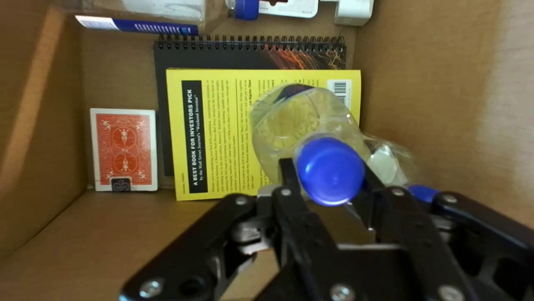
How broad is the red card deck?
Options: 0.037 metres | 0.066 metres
0.066 metres
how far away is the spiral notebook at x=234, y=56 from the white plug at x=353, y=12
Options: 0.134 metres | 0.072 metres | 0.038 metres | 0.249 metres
0.134 metres
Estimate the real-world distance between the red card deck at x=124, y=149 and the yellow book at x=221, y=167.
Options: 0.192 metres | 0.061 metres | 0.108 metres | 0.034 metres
0.108 metres
